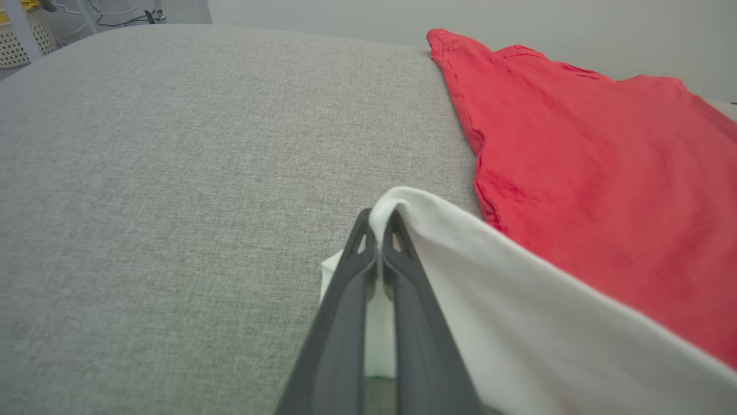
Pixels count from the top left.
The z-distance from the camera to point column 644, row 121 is 24.3 centimeters.
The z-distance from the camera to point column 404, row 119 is 20.4 centimeters.
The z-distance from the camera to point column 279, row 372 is 10.3 centimeters.
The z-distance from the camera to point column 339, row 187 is 15.7 centimeters.
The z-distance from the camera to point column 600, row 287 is 13.1 centimeters.
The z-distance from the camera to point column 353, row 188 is 15.8 centimeters.
